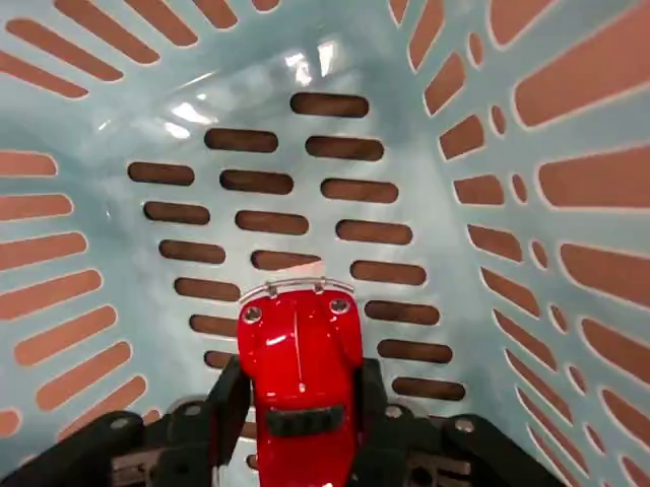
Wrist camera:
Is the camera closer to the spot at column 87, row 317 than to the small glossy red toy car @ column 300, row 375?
Nope.
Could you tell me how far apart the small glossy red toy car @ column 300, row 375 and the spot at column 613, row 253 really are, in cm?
9.0
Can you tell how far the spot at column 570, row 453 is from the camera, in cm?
14.3
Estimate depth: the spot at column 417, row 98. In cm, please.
17.3
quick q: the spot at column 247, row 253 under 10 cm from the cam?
Nope.
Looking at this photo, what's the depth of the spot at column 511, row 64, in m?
0.090
